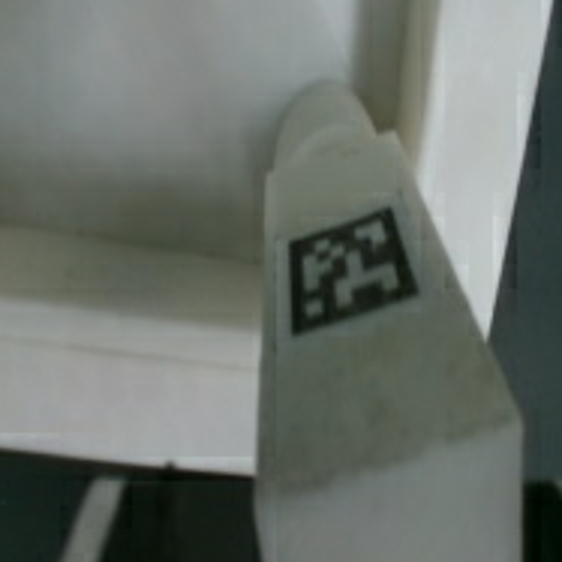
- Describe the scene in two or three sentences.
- A pale, tapered block with a rounded end reaches over the corner of a white panel with a raised rim. A square black-and-white pattern is stuck on the block. Dark surfaces show around the panel, and the picture is somewhat blurry.
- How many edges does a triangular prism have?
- A triangular prism has nine edges.
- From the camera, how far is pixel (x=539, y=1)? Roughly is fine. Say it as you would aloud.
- One hundred nine millimetres
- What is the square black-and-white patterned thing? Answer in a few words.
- A printed fiducial marker
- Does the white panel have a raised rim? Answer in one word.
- Yes
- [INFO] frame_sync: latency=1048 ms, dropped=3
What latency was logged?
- The logged latency was 1048 ms.
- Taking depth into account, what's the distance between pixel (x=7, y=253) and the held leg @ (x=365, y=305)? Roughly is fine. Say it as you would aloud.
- One hundred eleven millimetres
